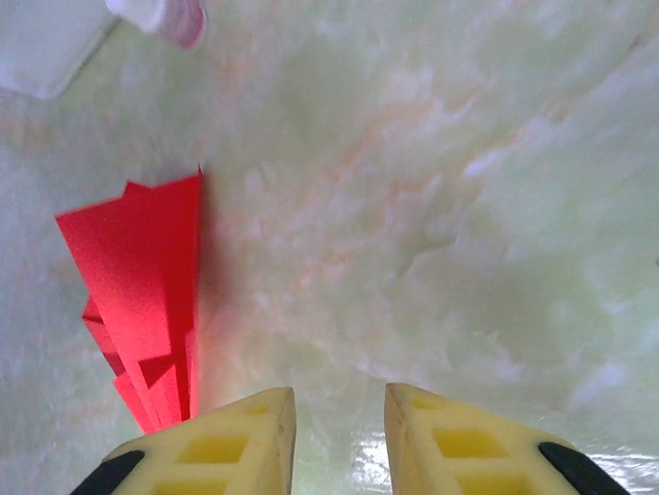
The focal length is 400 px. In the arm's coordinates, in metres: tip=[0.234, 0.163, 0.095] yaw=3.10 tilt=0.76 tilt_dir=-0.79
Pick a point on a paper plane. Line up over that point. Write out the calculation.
Paper plane: pixel (144, 279)
Spot straight below the gripper: (460, 343)
Gap right in the picture ≈ -0.153 m
Gap up in the picture ≈ 0.029 m
Picture right, in the arm's axes = (cos(yaw), sin(yaw)) = (cos(3.10), sin(3.10)) = (-0.999, 0.042)
Picture up, in the arm's axes = (-sin(yaw), cos(yaw)) = (-0.042, -0.999)
Move = gap right × picture right + gap up × picture up = -0.153 × (-0.999, 0.042) + 0.029 × (-0.042, -0.999) = (0.152, -0.035) m
Goal = tip + move = (0.234, 0.163) + (0.152, -0.035) = (0.386, 0.128) m
Distance to move = √(0.152² + (-0.035)²) = 0.156 m
Lined up before moving (within 0.02 m)? 0.156 ≥ 0.02, so no
